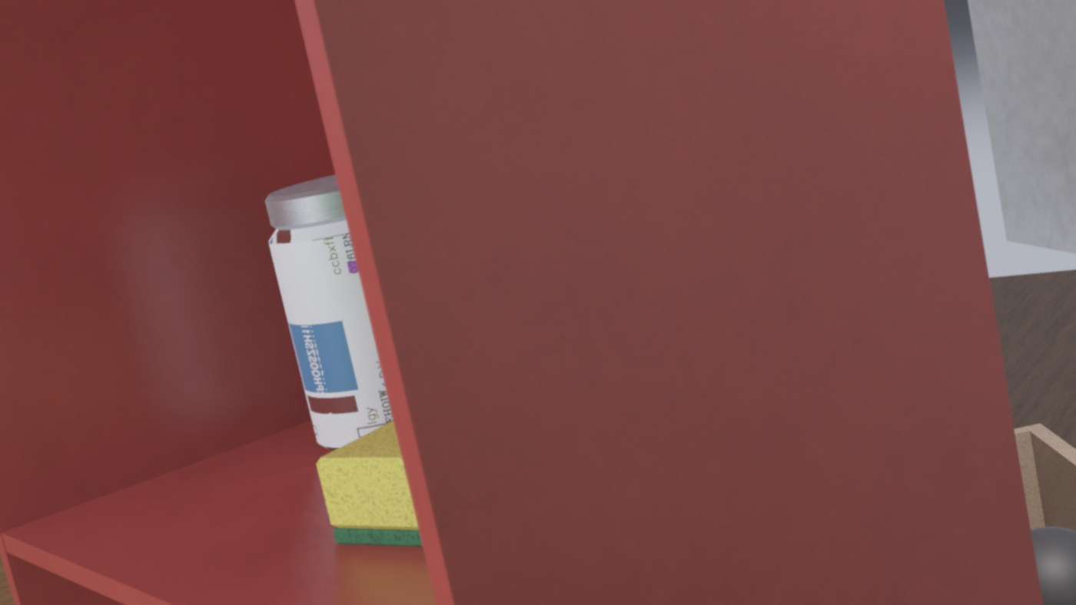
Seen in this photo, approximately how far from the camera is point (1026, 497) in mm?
1162

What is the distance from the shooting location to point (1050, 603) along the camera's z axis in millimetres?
855

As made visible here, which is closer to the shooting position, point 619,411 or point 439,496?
point 439,496

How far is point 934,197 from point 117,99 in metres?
0.400

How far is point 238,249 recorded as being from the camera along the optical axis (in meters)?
0.801

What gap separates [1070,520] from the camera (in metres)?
1.105

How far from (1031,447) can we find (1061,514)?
5.4 centimetres

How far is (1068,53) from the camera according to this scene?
5.332 metres

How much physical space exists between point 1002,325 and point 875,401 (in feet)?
14.874

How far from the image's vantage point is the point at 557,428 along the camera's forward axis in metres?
0.441

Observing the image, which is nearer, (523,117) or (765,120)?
(523,117)

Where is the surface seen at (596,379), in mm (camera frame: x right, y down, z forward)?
(15, 21, 448)

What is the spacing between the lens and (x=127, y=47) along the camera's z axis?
0.766m

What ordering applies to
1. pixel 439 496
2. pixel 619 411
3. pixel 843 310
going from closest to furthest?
pixel 439 496 < pixel 619 411 < pixel 843 310

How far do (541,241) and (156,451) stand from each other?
395mm

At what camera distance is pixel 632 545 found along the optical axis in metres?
0.457

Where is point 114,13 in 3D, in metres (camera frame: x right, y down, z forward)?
(-0.192, -0.131, 0.762)

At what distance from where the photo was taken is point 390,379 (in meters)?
0.417

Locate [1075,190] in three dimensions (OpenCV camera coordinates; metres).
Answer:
(1.758, -0.366, 5.495)

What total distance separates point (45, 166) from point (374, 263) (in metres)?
0.386

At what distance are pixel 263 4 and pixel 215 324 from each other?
0.509ft

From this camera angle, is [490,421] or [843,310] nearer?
[490,421]

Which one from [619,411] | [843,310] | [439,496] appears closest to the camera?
[439,496]
